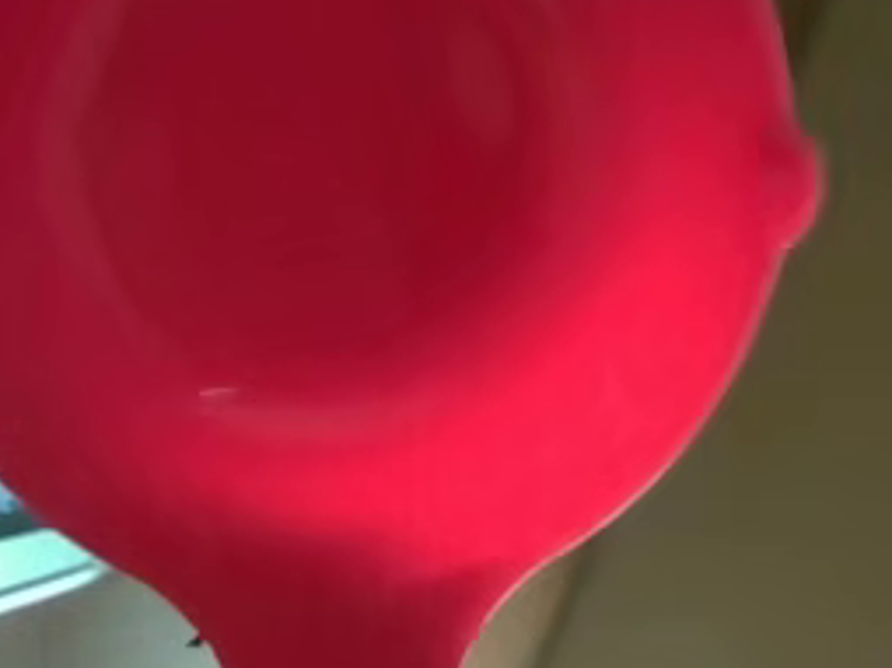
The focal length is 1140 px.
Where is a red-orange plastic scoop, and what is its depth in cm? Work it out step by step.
Location: (323, 183)
Edges: (22, 498), (790, 102)
Size in pixels = √((790 - 22)² + (498 - 102)²) = 864 px
Real size ≈ 6.0 cm
Distance = focal length × real size / size in pixels = 1140 × 6.0 / 864 = 7.9 cm
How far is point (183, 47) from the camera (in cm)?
7.8
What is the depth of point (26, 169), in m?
0.077
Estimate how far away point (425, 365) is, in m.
0.082
